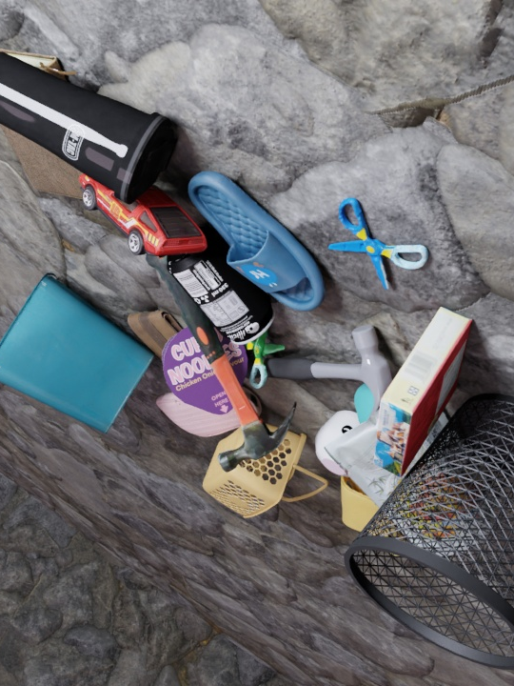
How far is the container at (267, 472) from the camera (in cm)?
144.4
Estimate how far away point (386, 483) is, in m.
1.097
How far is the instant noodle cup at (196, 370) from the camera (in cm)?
128.7
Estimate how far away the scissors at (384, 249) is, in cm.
93.6
